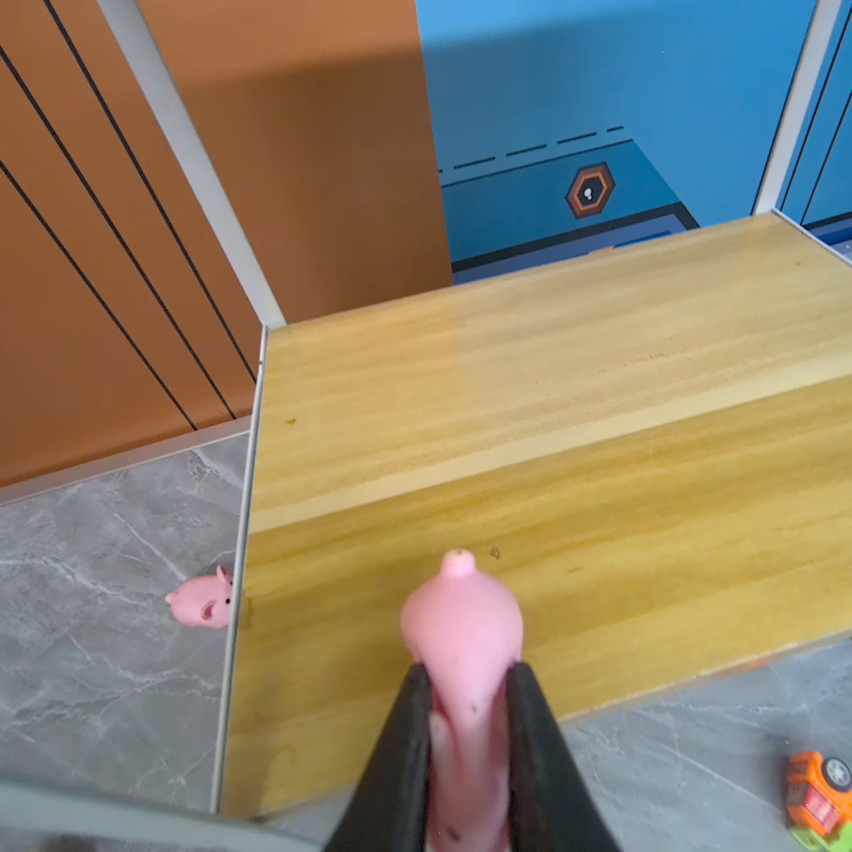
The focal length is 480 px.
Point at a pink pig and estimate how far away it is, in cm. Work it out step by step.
Position in the image: (201, 601)
Endpoints: (193, 578), (214, 628)
Size in pixels = sqrt((214 - 193)**2 + (628 - 578)**2) = 54 px
Physical size ~ 3.3 cm
Distance = focal length * physical size / size in pixels = 480 * 3.3 / 54 = 29.3 cm
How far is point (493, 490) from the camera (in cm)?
17.2
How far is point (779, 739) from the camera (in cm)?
25.0
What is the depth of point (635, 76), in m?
0.376
